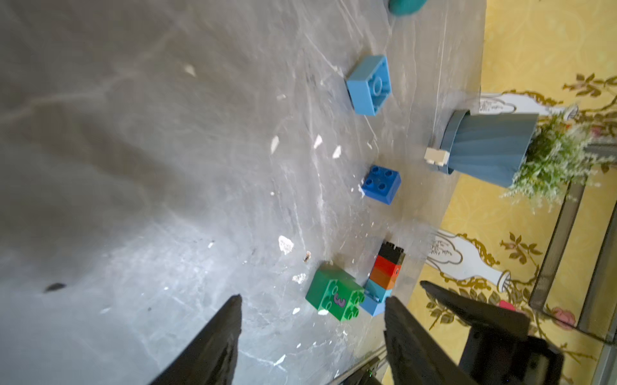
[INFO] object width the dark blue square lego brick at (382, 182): 3.6 centimetres.
